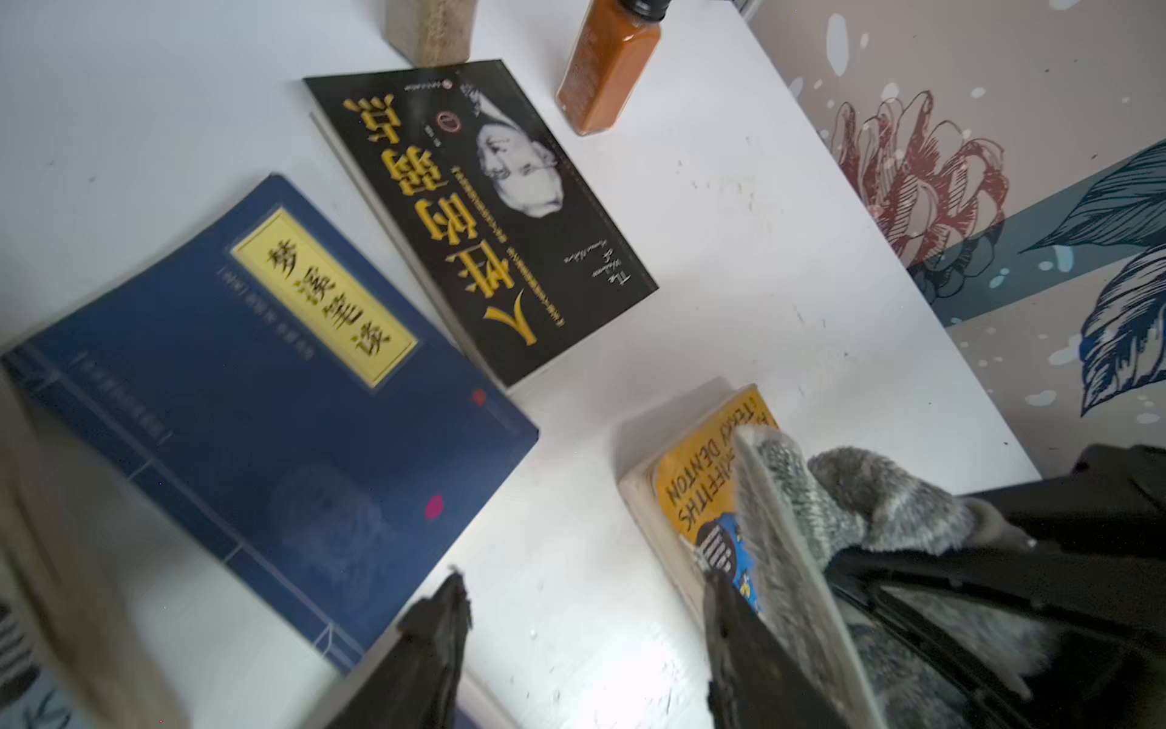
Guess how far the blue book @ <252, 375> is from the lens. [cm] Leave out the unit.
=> 19.4
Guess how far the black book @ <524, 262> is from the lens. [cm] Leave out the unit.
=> 27.0
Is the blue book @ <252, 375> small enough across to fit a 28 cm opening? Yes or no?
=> Yes.
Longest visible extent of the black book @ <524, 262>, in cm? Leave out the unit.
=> 21.7
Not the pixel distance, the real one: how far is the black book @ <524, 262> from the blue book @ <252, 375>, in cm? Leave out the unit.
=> 15.6
